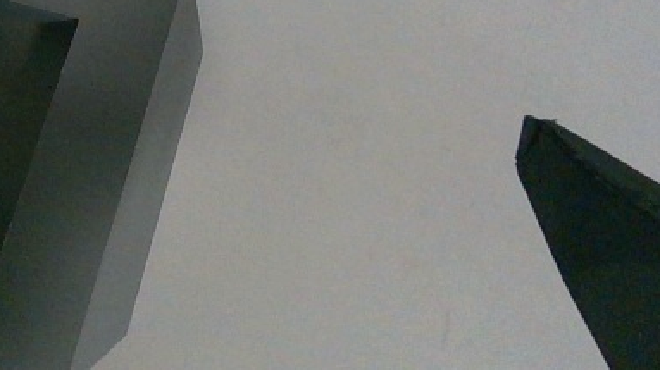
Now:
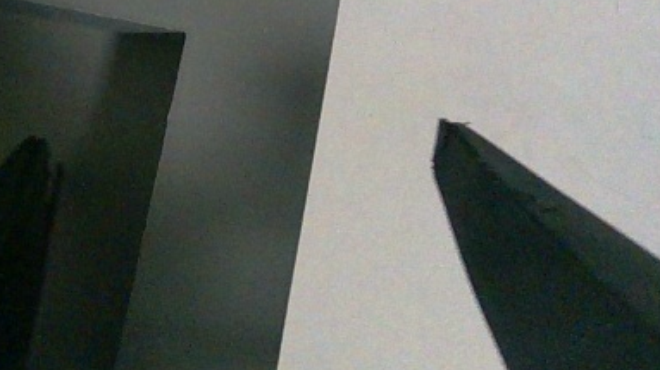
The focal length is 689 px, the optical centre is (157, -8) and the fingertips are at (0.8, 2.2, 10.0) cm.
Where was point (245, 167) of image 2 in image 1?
[104, 108]
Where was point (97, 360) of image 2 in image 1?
out of view
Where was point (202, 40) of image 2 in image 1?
[87, 25]
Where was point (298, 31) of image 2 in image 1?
[147, 25]
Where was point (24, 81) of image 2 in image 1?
out of view
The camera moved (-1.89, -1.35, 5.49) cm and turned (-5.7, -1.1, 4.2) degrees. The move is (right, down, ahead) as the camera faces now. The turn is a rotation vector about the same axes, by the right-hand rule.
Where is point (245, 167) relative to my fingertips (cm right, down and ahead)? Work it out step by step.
In image 1: (104, 108)
Lens distortion: small
Without the rotation = (104, 108) rotated by (5.7, 1.1, -4.2) degrees = (124, 41)
Parallax in y = 41 - 167 = -126 px
Pixels from centre = 41 - (-8) = 49 px
Depth = (focal length * move down - pixels from centre * move ahead) / parallax = (689 * (-1.35) - 49 * 5.49) / (-126) = (-930.15 - 269.01) / (-126) = -1199.16 / (-126) = 9.5 cm
Right of the camera = (x - centre x) * depth / focal length = (245 - 157) * 9.5 / 689 = 1.2 cm
Down from the camera = (y - centre y) * depth / focal length = (167 - (-8)) * 9.5 / 689 = 2.4 cm
From the fingertips = (right, down, depth) - fingertips = (1.2, 2.4, 9.5) - (0.8, 2.2, 10.0) = (0.4, 0.2, -0.5) cm
Between the fingers? yes
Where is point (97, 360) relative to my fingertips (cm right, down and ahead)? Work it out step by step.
In image 1: out of view, so can't triangulate
Depth by eye: about 9.8 cm
Right of the camera = (x - centre x) * depth / focal length = (97 - 157) * 9.8 / 689 = -0.9 cm
Down from the camera = (y - centre y) * depth / focal length = (360 - (-8)) * 9.8 / 689 = 5.2 cm
From the fingertips = (right, down, depth) - fingertips = (-0.9, 5.2, 9.8) - (0.8, 2.2, 10.0) = (-1.7, 3.0, -0.2) cm
Between the fingers? no
